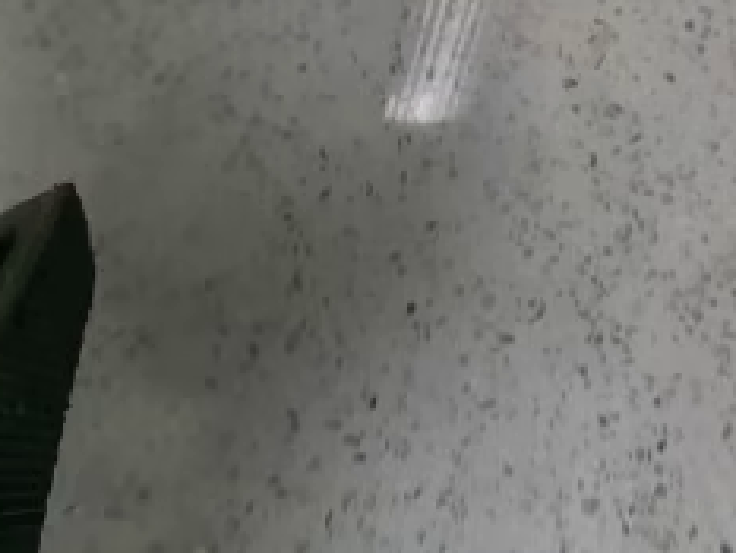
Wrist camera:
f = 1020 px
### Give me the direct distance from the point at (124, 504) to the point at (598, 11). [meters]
roughly 0.182 m

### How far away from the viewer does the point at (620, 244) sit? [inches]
Depth: 10.7 in.

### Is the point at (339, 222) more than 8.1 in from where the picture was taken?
yep

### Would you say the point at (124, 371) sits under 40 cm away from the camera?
yep

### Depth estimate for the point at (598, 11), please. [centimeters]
Around 28.2 cm.

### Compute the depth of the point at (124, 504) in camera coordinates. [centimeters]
That's 25.3 cm.

